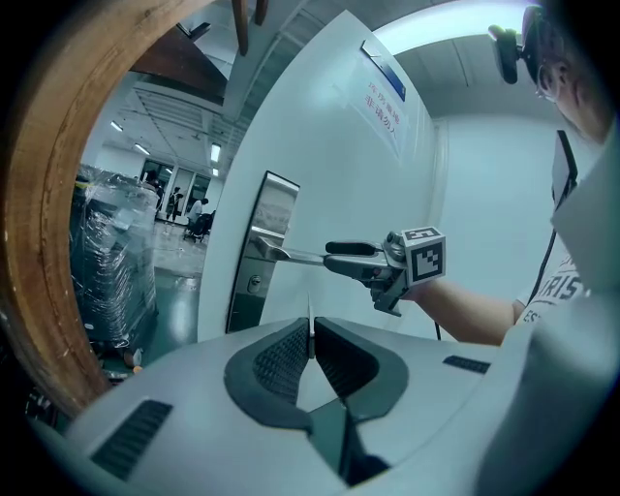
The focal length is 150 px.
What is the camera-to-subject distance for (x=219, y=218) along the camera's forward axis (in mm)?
210

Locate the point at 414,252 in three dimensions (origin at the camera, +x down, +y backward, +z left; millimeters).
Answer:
(6, -177, -142)

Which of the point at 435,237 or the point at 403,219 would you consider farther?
the point at 403,219

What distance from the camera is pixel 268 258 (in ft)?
0.70

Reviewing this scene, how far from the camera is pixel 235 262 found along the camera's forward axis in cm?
23.8

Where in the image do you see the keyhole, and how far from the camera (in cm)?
[253,284], 26.0 cm

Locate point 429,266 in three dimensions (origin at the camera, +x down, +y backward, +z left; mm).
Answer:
(27, -178, -174)

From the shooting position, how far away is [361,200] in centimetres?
37.1

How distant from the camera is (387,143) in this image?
384 mm

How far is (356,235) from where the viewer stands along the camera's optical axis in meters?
0.39

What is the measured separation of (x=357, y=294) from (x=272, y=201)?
1.311ft

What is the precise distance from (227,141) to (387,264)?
3.53 m

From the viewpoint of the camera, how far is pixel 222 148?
8.485ft

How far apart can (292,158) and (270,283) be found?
0.25 meters

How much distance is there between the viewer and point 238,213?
225 mm

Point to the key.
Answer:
(311, 325)

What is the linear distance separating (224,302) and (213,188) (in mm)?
5093

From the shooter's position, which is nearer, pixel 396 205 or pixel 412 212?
pixel 396 205
